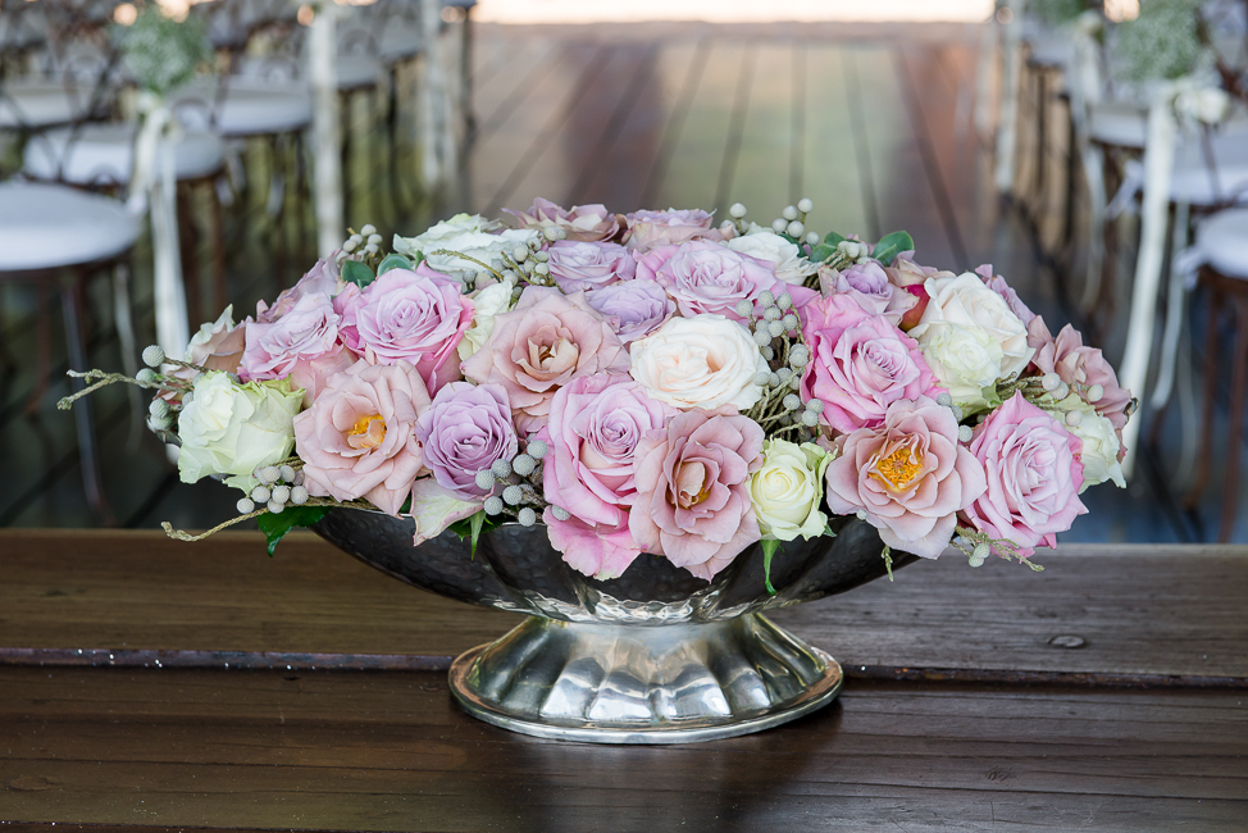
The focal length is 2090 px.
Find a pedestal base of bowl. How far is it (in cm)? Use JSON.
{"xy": [642, 679], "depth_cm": 108.3}
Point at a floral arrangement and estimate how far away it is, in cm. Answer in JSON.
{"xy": [647, 392], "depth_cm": 100.2}
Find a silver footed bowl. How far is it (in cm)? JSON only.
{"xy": [625, 632], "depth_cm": 108.7}
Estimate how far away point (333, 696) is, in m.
1.113
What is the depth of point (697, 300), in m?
1.025
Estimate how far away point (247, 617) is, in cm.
117.9
